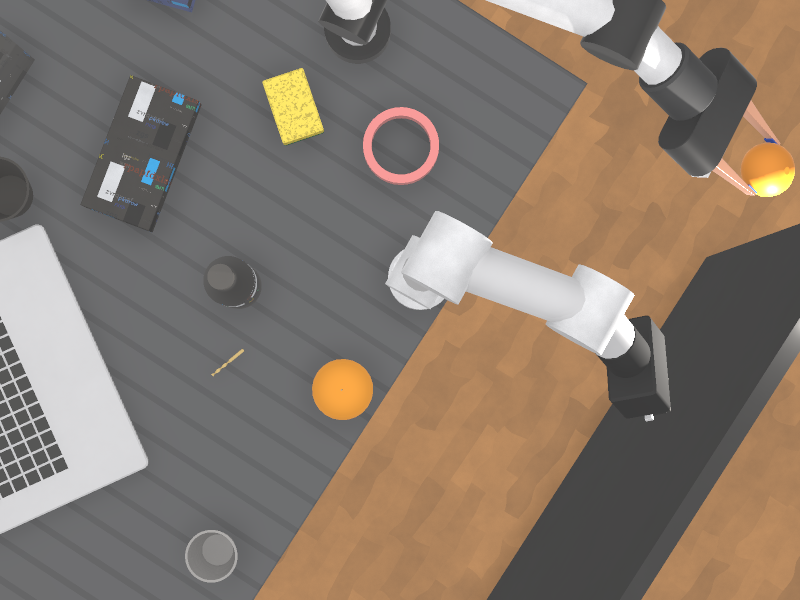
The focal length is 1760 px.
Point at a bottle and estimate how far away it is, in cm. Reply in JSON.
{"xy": [232, 282], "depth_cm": 204.7}
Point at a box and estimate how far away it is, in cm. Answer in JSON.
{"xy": [141, 153], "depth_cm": 224.0}
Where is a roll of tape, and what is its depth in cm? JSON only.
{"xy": [405, 115], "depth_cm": 225.4}
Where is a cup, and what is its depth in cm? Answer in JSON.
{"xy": [211, 556], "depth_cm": 225.2}
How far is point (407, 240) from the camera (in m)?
2.272
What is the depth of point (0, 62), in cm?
215.3
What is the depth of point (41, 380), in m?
2.253
